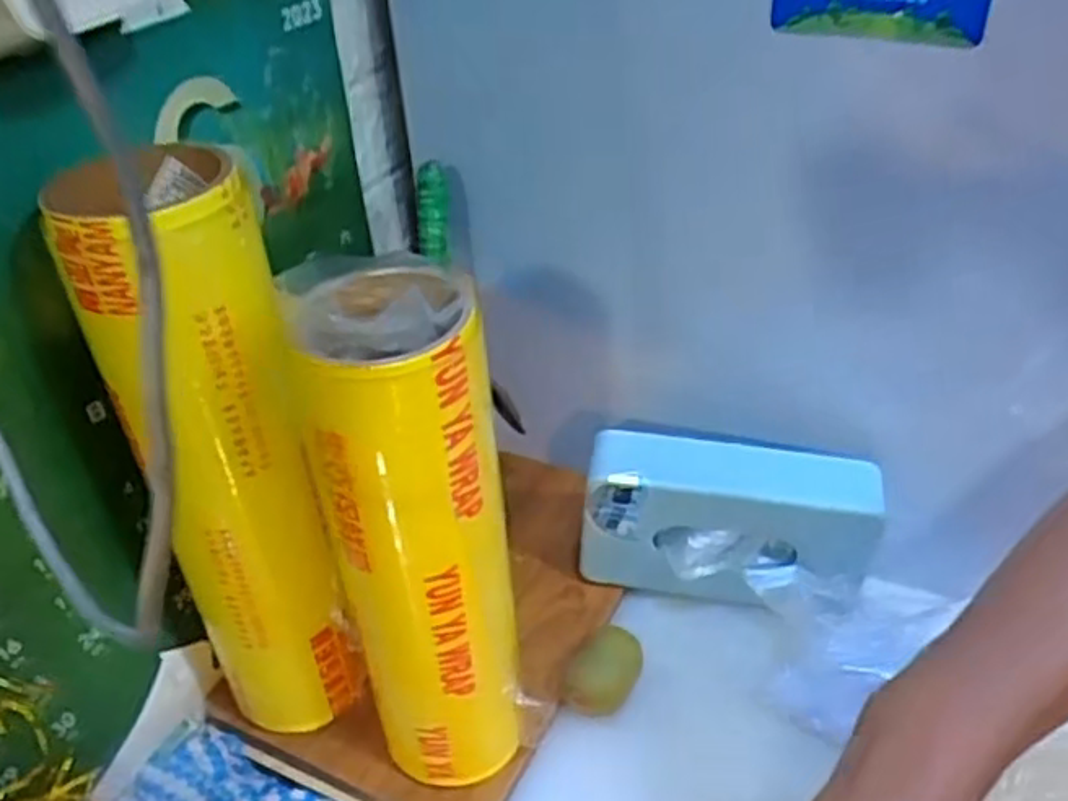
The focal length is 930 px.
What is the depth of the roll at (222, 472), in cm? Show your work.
Endpoints: (100, 157), (326, 724)
Physical size ≈ 34.9 cm
Size in the image = √((326 − 100)² + (724 − 157)²) = 610 px
Depth = focal length × physical size ÷ size in the image = 930 × 34.9 ÷ 610 = 53.2 cm
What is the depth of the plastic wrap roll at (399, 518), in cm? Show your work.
Endpoints: (372, 256), (453, 787)
Physical size ≈ 28.8 cm
Size in the image = √((453 − 372)² + (787 − 256)²) = 537 px
Depth = focal length × physical size ÷ size in the image = 930 × 28.8 ÷ 537 = 49.9 cm
